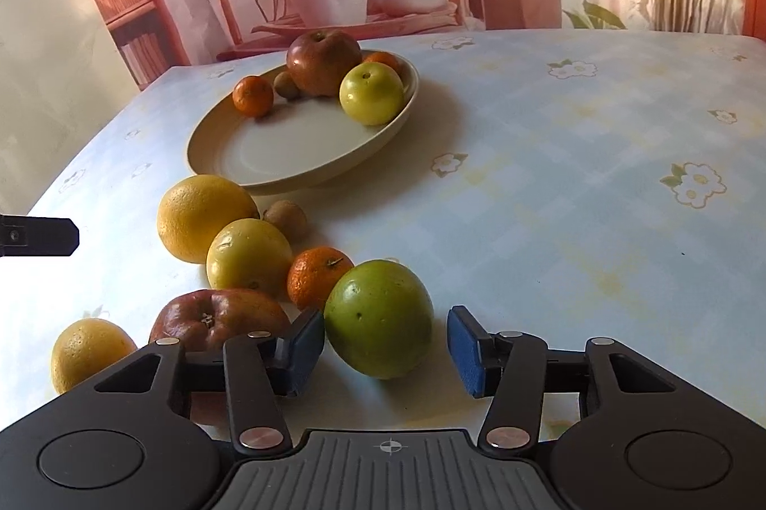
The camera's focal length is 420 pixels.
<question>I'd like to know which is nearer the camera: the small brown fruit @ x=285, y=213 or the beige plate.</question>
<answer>the small brown fruit</answer>
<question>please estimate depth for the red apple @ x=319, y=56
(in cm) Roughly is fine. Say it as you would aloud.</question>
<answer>thirty-two centimetres</answer>
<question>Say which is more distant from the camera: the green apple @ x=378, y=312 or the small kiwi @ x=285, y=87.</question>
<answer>the small kiwi</answer>
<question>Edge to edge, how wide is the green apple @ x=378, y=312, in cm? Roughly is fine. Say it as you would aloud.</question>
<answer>four centimetres</answer>
